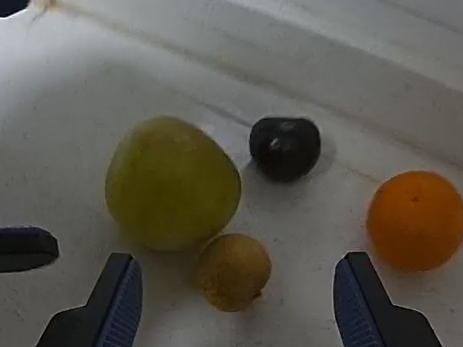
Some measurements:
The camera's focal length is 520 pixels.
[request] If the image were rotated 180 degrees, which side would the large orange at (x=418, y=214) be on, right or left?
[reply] left
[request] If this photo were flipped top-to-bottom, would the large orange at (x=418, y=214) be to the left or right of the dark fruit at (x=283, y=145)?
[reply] right
